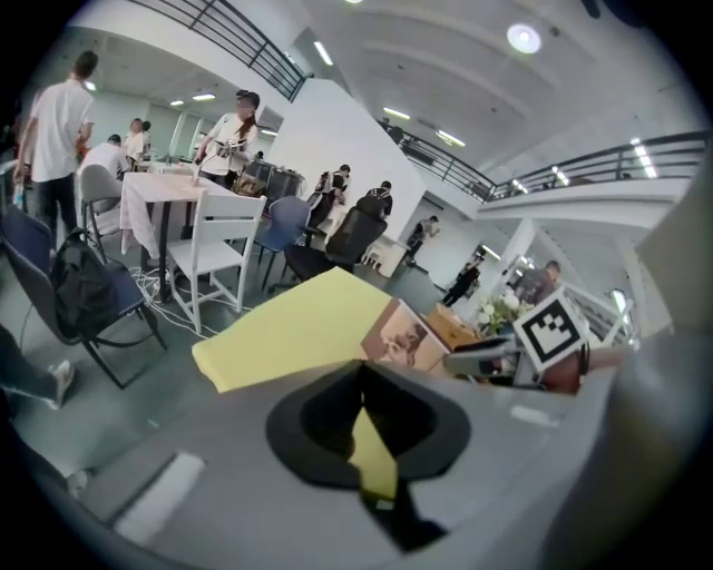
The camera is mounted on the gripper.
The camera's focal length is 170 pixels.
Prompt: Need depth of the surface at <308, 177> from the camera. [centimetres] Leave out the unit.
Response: 326.2

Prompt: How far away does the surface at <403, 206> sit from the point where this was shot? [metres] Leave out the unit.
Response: 3.228

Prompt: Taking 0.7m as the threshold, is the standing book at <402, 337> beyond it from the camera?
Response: no

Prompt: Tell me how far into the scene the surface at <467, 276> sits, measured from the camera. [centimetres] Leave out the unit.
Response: 367.5

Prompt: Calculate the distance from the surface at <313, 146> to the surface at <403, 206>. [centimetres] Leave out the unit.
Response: 235.4

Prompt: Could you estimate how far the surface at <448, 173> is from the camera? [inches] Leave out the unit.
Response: 161.4

